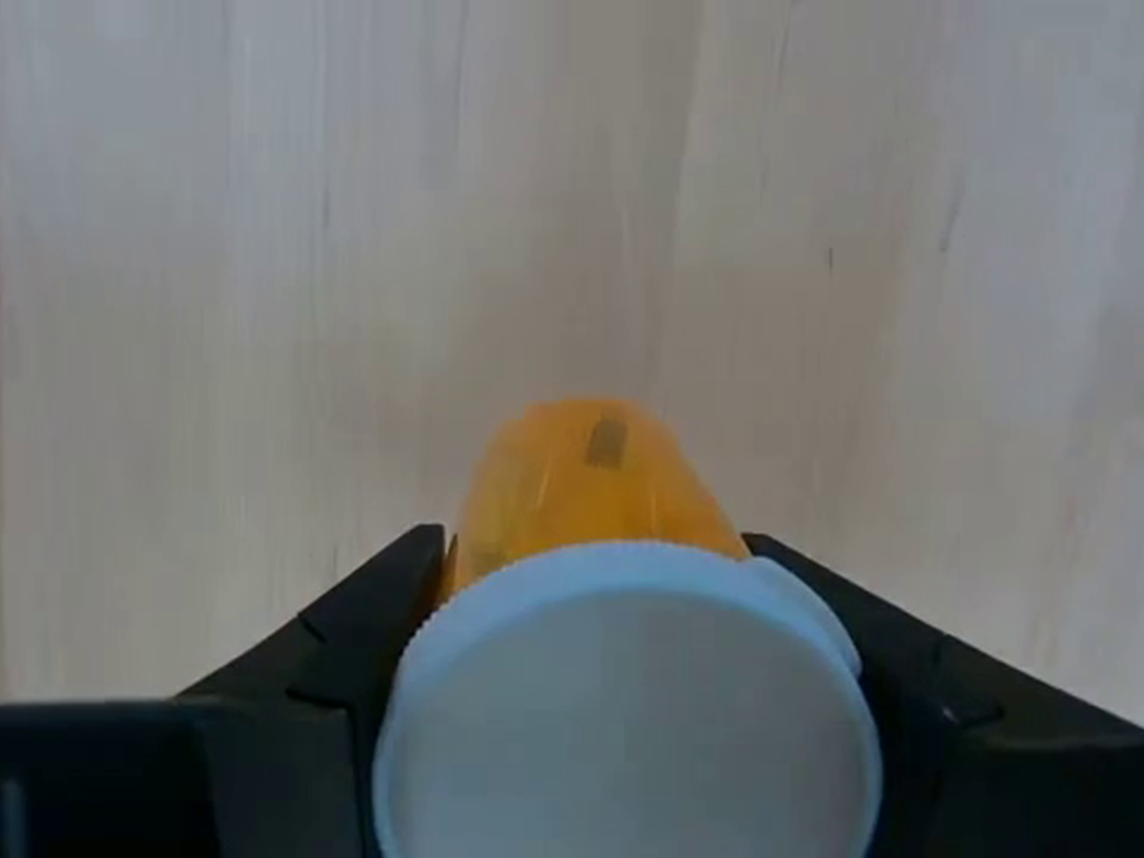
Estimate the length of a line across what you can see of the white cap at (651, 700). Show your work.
Real size ≈ 3.8 cm
Endpoints: (389, 700), (863, 700)
Size in pixels = 863 - 389 = 474 px
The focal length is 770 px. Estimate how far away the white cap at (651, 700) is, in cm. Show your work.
Depth = focal length · real size / size in pixels = 770 · 3.8 / 474 = 6.2 cm
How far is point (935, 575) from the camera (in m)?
0.176
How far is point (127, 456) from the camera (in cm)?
17.0
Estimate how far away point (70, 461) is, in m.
0.170
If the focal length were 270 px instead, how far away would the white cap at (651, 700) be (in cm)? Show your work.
Depth = focal length · real size / size in pixels = 270 · 3.8 / 474 = 2.2 cm
